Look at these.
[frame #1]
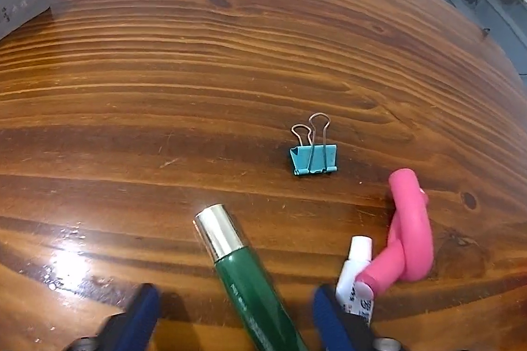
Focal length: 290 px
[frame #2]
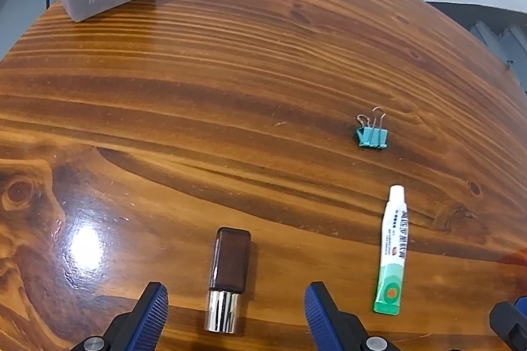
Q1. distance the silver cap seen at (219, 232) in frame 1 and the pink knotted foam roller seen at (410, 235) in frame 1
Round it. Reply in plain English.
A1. Straight-line distance, the silver cap seen at (219, 232) in frame 1 to the pink knotted foam roller seen at (410, 235) in frame 1: 9 centimeters.

